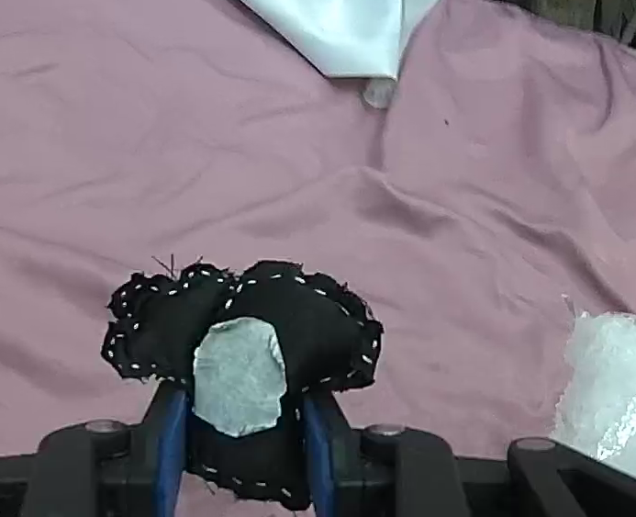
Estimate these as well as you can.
Prompt: So how much further back is the surface at (220, 256) than the surface at (370, 448), then?
A: 382 millimetres B: 207 millimetres C: 706 millimetres D: 1304 millimetres
Response: B: 207 millimetres

Prompt: The surface at (448, 99) nearer to the lens than the surface at (142, 136)?
A: Yes B: No
Response: B: No

Prompt: Depth estimate for the surface at (318, 116), please.
A: 401 millimetres B: 838 millimetres
Response: A: 401 millimetres

Prompt: How far is the surface at (449, 153) from me, looking through this camera?
A: 779 millimetres B: 405 millimetres
Response: B: 405 millimetres

Prompt: Estimate the distance from the camera to the surface at (105, 130).
A: 151 millimetres B: 231 millimetres C: 353 millimetres D: 99 millimetres
Response: C: 353 millimetres

Prompt: Judging from the image, how far is the surface at (220, 256) from the surface at (105, 130)?
A: 201 millimetres B: 390 millimetres C: 54 millimetres D: 104 millimetres
Response: D: 104 millimetres

